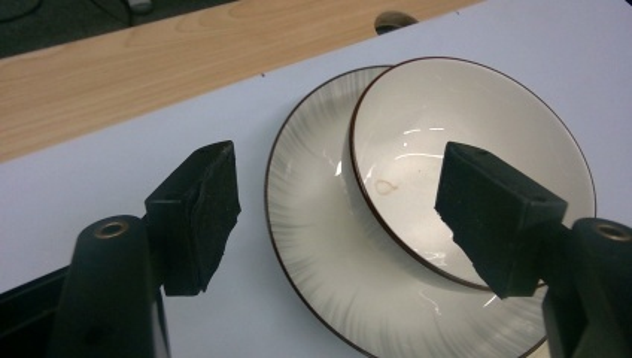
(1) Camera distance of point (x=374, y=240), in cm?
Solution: 14.1 centimetres
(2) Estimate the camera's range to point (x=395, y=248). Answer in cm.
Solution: 12.7 centimetres
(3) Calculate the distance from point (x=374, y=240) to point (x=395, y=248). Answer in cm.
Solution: 1.5 centimetres
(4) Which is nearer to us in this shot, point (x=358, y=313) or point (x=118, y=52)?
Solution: Point (x=358, y=313)
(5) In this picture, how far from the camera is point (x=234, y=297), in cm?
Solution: 17.5 centimetres
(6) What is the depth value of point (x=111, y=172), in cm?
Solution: 19.3 centimetres
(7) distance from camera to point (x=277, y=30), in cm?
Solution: 28.4 centimetres
